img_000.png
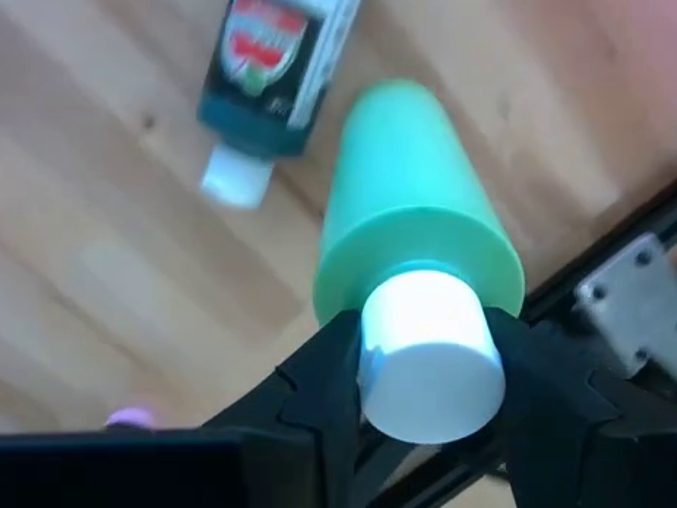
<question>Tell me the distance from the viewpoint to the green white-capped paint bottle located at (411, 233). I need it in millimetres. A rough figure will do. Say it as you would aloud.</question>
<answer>ninety-seven millimetres</answer>
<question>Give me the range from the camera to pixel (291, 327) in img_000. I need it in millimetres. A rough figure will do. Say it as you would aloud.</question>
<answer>two hundred seventy-six millimetres</answer>
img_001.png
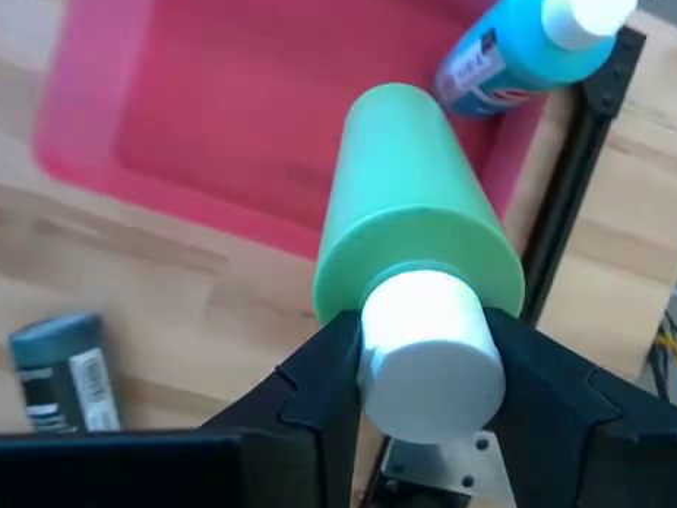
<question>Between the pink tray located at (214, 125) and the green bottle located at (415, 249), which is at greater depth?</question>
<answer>the pink tray</answer>
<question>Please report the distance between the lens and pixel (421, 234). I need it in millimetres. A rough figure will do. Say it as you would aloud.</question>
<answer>ninety-seven millimetres</answer>
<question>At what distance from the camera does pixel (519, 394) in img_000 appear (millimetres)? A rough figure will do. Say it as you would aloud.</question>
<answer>seventy-seven millimetres</answer>
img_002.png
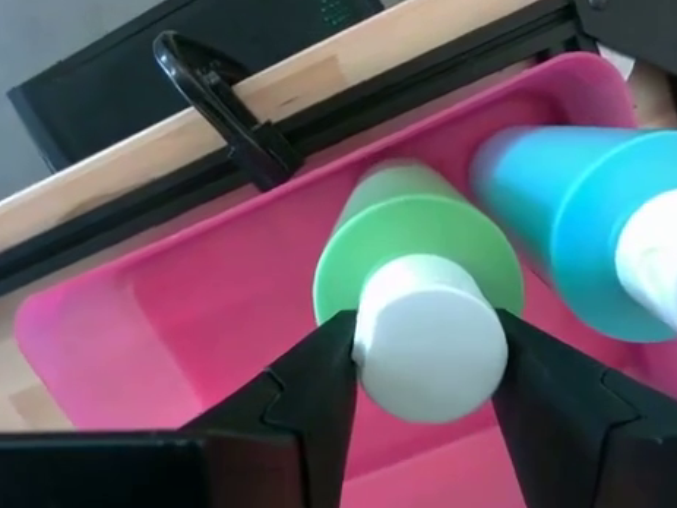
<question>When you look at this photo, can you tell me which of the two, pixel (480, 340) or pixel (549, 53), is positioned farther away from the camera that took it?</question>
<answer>pixel (549, 53)</answer>
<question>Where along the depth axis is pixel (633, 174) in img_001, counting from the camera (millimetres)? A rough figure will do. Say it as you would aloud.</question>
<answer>three hundred thirty-five millimetres</answer>
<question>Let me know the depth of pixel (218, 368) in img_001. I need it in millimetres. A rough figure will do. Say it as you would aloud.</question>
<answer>three hundred forty-five millimetres</answer>
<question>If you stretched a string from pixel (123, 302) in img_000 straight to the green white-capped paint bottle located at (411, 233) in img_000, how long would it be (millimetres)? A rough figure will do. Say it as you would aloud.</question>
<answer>two hundred seventeen millimetres</answer>
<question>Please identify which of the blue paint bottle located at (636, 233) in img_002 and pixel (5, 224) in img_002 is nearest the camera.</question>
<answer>the blue paint bottle located at (636, 233) in img_002</answer>
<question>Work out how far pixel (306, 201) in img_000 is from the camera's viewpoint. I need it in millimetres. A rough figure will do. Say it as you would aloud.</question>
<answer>two hundred fifty millimetres</answer>
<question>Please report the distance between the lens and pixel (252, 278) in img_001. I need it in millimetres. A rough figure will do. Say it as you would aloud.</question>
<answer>three hundred thirty-six millimetres</answer>
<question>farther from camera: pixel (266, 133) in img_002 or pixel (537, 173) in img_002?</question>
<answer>pixel (266, 133) in img_002</answer>
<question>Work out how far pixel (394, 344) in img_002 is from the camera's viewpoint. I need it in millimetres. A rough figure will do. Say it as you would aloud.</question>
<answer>eighty-eight millimetres</answer>
